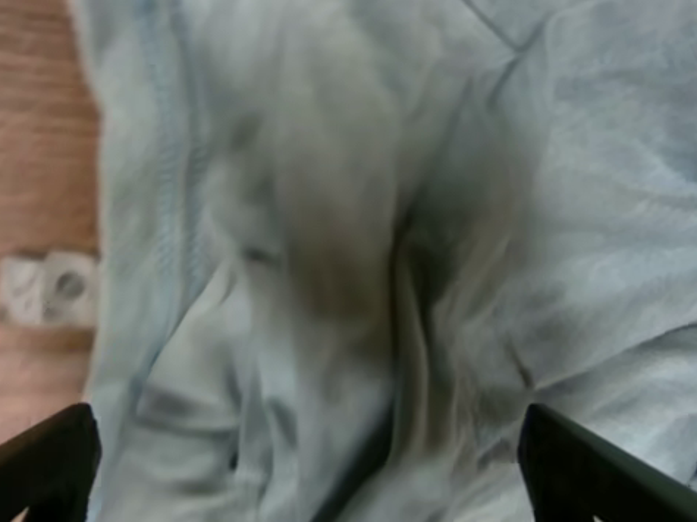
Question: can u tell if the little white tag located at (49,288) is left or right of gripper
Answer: Left.

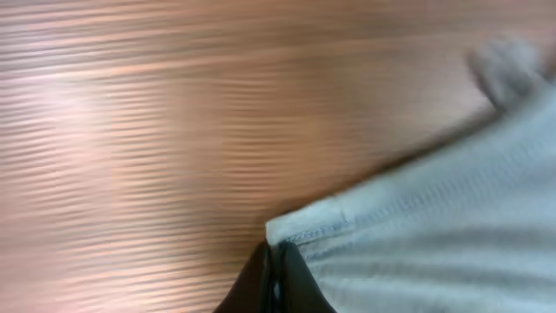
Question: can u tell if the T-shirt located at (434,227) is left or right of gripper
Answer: Right.

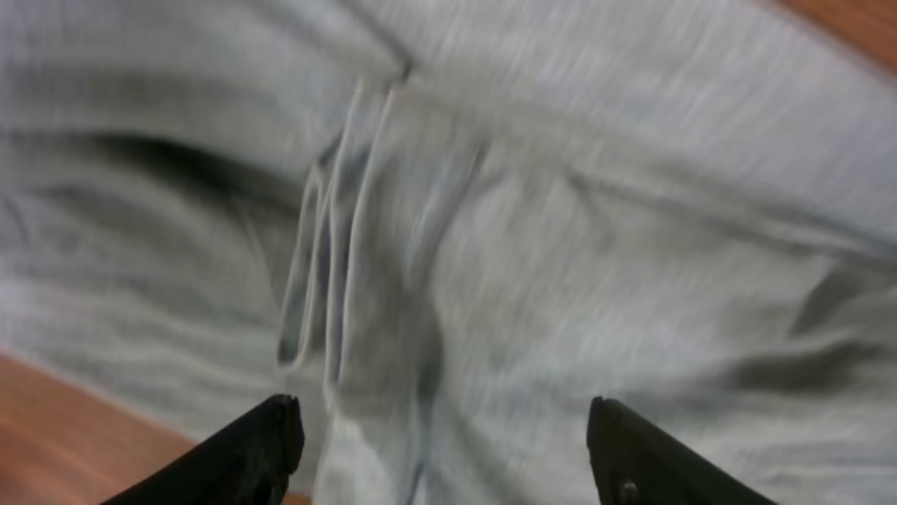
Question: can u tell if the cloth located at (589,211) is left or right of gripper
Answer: Right.

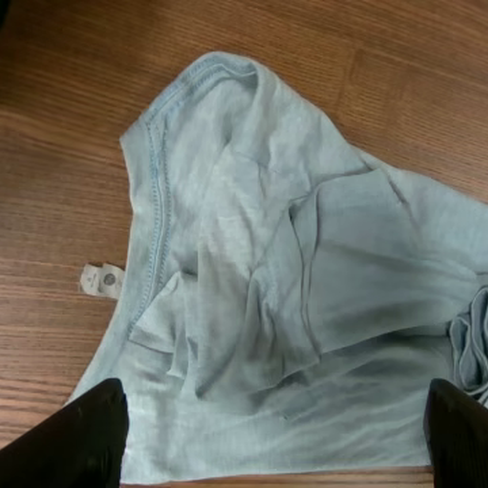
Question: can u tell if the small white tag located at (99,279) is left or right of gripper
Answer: Left.

